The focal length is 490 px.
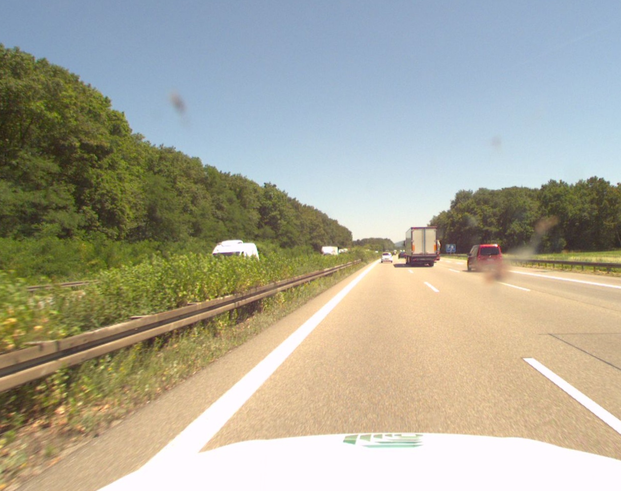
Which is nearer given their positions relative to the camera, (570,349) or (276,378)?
(276,378)

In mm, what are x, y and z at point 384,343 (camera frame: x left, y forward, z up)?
(-1266, 8043, -1596)

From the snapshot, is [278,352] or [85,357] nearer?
[85,357]

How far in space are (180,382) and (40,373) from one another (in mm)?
1607

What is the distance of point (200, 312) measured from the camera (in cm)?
866

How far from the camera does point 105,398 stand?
5339mm

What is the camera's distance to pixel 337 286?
22.1m

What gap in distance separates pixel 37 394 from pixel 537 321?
8.71 m

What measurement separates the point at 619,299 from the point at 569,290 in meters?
3.47

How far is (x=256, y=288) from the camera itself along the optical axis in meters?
12.1

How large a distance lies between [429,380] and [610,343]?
373 cm

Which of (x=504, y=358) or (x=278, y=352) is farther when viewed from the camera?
(x=278, y=352)

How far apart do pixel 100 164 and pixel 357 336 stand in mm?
55220

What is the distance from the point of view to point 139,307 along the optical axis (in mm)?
7749

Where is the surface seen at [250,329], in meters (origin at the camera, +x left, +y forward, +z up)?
(1.09, 9.82, -1.61)

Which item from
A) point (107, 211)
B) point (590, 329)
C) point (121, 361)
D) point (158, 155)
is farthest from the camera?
point (158, 155)

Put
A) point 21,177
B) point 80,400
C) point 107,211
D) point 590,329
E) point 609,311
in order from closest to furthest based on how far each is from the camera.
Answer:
point 80,400 → point 590,329 → point 609,311 → point 21,177 → point 107,211

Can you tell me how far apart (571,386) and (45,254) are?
146 ft

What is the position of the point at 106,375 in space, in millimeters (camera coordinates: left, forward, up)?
(2143, 5658, -1384)

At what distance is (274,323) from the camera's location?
1090 centimetres

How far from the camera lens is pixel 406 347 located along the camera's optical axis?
7634 mm

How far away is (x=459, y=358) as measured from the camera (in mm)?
6633

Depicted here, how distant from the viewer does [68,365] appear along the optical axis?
518cm
